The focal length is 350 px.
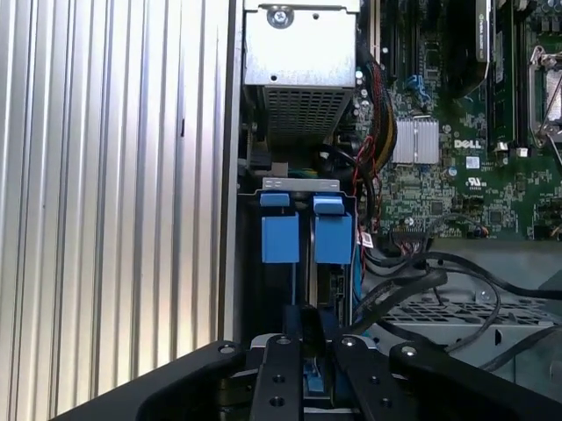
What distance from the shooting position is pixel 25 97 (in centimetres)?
35.3

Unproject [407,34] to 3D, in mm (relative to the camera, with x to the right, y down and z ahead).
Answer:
(127, -180, 342)

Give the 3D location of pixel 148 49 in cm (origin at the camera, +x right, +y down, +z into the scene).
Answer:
(-13.8, -17.4, 36.1)

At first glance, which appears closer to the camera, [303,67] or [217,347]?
[217,347]

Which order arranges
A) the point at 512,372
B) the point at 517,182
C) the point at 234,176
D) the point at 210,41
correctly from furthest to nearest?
1. the point at 210,41
2. the point at 517,182
3. the point at 512,372
4. the point at 234,176

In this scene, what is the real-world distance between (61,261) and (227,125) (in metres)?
0.266

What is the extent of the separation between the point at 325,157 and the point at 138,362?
0.267 meters

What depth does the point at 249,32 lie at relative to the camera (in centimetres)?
19.2

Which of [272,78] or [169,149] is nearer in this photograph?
[272,78]

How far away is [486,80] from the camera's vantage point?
0.340m

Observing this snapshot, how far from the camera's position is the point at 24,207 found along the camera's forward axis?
345 mm

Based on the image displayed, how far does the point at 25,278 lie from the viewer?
13.35 inches

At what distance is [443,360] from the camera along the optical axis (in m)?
0.092

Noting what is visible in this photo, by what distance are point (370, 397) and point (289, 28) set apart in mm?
187

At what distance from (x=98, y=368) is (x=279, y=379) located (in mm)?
324

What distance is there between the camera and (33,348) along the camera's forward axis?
335 millimetres

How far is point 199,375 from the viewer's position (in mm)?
92

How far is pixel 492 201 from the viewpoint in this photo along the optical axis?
337mm

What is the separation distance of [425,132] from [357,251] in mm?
143

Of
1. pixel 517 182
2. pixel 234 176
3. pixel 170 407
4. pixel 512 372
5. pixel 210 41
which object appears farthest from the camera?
pixel 210 41

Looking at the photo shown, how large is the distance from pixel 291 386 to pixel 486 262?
0.331 meters

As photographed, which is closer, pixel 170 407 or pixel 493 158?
pixel 170 407

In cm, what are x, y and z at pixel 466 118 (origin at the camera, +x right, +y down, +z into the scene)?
(18.3, -9.5, 33.9)
